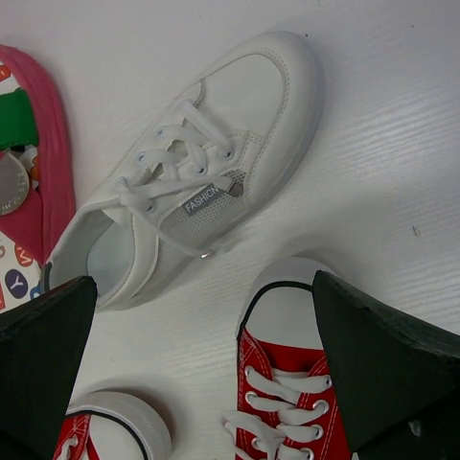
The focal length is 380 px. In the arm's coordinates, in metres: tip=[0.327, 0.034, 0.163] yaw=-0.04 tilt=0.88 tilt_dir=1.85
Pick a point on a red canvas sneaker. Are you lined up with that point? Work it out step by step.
Red canvas sneaker: pixel (286, 419)
Spot straight below the gripper: (277, 248)
Gap right in the image ≈ 0.014 m
Gap up in the image ≈ -0.105 m
Image right, in the arm's axes = (cos(yaw), sin(yaw)) = (cos(-0.04), sin(-0.04)) = (0.999, -0.040)
Image up, in the arm's axes = (-sin(yaw), cos(yaw)) = (0.040, 0.999)
Move = gap right · image right + gap up · image up = 0.014 · (0.999, -0.040) + (-0.105) · (0.040, 0.999) = (0.010, -0.105) m
Target = tip + move = (0.327, 0.034) + (0.010, -0.105) = (0.337, -0.071) m
Length of the move = √(0.010² + (-0.105)²) = 0.105 m
Lined up (within 0.02 m)? 0.105 ≥ 0.02, so no
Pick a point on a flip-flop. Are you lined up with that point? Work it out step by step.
Flip-flop: pixel (15, 182)
Spot straight below the gripper: (277, 248)
Gap right in the image ≈ -0.187 m
Gap up in the image ≈ 0.052 m
Image right, in the arm's axes = (cos(yaw), sin(yaw)) = (cos(-0.04), sin(-0.04)) = (0.999, -0.040)
Image up, in the arm's axes = (-sin(yaw), cos(yaw)) = (0.040, 0.999)
Move = gap right · image right + gap up · image up = -0.187 · (0.999, -0.040) + 0.052 · (0.040, 0.999) = (-0.185, 0.059) m
Target = tip + move = (0.327, 0.034) + (-0.185, 0.059) = (0.142, 0.093) m
Length of the move = √((-0.185)² + 0.059²) = 0.194 m
Lined up (within 0.02 m)? 0.194 ≥ 0.02, so no
